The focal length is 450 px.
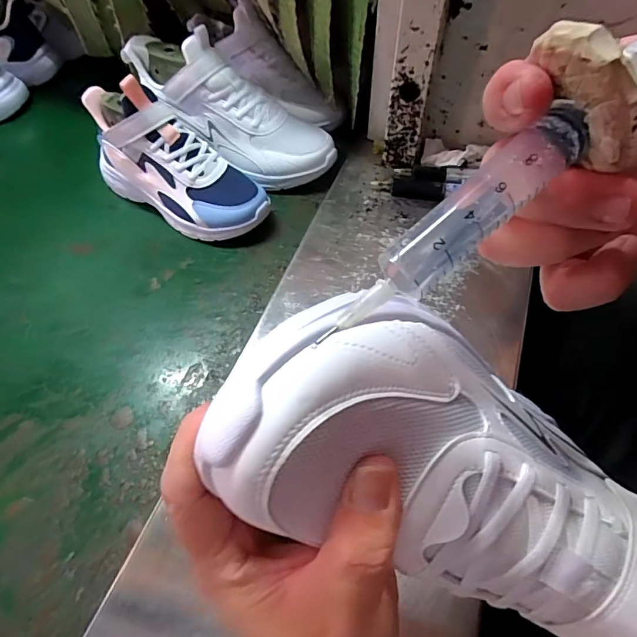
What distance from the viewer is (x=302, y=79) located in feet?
2.042

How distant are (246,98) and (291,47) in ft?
0.315

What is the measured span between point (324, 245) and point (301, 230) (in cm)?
7.1

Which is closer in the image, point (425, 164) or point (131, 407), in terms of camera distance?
point (131, 407)

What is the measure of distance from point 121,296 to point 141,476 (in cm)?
20.4

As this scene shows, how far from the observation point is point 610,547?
0.180 meters

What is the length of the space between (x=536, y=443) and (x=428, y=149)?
43.7 cm

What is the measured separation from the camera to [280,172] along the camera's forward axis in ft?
1.836

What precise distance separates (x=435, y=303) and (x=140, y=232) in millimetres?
359

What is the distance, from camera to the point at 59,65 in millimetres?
739

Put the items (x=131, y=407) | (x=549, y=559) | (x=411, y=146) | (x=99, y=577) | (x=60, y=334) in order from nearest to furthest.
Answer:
1. (x=549, y=559)
2. (x=99, y=577)
3. (x=131, y=407)
4. (x=60, y=334)
5. (x=411, y=146)

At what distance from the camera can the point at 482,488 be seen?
0.164 meters

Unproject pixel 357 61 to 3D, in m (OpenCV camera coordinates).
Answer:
(0.044, -0.292, 0.512)

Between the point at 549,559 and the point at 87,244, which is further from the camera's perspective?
the point at 87,244

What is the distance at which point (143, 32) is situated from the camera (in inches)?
23.26

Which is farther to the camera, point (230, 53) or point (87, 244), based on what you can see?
point (230, 53)

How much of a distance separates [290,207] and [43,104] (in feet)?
1.587

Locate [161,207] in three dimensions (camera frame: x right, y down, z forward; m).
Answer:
(-0.189, -0.133, 0.543)

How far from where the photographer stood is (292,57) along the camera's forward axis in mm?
598

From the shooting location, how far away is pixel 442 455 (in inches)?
6.38

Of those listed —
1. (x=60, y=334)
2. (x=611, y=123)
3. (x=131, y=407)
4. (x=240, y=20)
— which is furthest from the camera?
(x=240, y=20)

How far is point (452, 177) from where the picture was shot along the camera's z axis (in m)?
0.530

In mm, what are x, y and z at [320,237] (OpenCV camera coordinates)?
(2, -89, 493)
